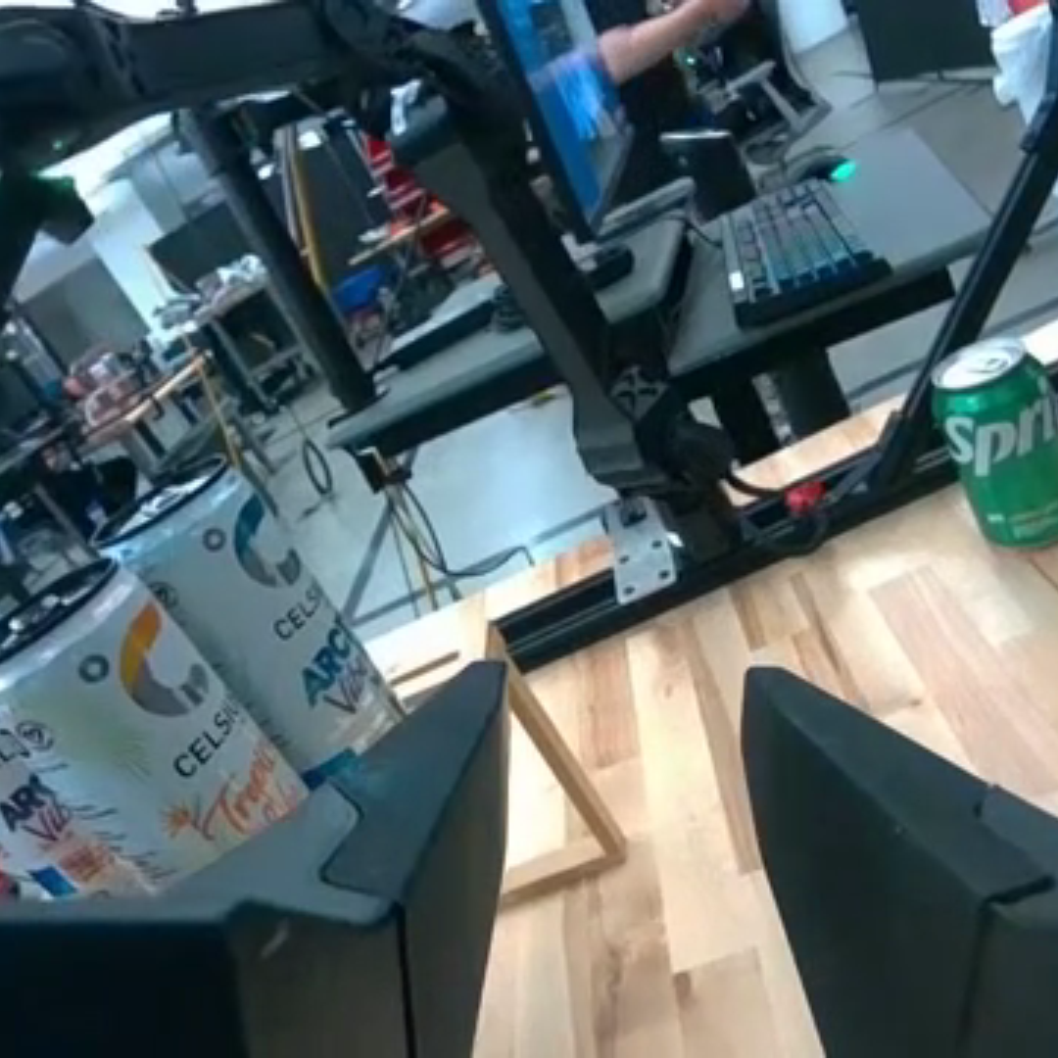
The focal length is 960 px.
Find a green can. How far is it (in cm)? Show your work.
Position in the image: (997, 412)
Edges: (972, 348), (1048, 543)
Size in pixels = sqrt((1048 - 972)^2 + (543 - 348)^2) = 209 px
Real size: about 13.0 cm
Depth = focal length * real size / size in pixels = 960 * 13.0 / 209 = 59.7 cm
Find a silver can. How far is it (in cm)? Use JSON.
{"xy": [83, 674], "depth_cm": 26.1}
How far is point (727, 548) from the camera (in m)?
0.74
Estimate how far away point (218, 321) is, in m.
4.87
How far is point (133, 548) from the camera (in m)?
0.31
